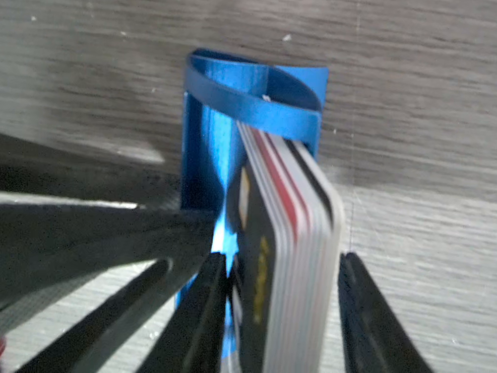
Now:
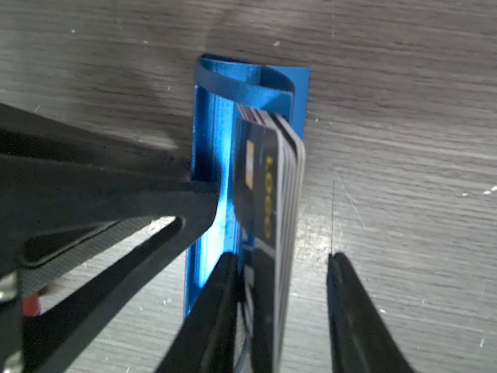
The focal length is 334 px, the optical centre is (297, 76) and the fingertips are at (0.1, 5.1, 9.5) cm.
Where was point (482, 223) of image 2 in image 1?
out of view
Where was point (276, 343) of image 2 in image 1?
out of view
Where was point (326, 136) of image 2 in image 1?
[345, 151]
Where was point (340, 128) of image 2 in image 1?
[362, 142]
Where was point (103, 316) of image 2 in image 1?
out of view
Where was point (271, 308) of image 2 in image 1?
out of view
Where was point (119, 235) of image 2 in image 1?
[87, 283]
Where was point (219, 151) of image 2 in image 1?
[215, 170]
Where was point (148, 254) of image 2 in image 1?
[124, 308]
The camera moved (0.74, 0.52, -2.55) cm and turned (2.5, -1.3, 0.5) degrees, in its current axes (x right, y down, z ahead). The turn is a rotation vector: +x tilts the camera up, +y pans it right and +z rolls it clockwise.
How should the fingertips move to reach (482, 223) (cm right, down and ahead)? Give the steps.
In image 1: out of view, so can't triangulate
Depth ~ 13.4 cm
Right of the camera ~ 7.5 cm
Down from the camera ~ 5.5 cm
Offset = (right, down, depth) - fingertips = (7.5, 5.5, 13.4) - (0.1, 5.1, 9.5) = (7.4, 0.4, 3.9) cm
Is that point where the fingertips would close? no
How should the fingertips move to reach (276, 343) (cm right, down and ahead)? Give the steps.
In image 1: out of view, so can't triangulate
Depth ~ 7.7 cm
Right of the camera ~ -0.5 cm
Down from the camera ~ 5.7 cm
Offset = (right, down, depth) - fingertips = (-0.5, 5.7, 7.7) - (0.1, 5.1, 9.5) = (-0.6, 0.6, -1.8) cm
Is that point where the fingertips would close? yes
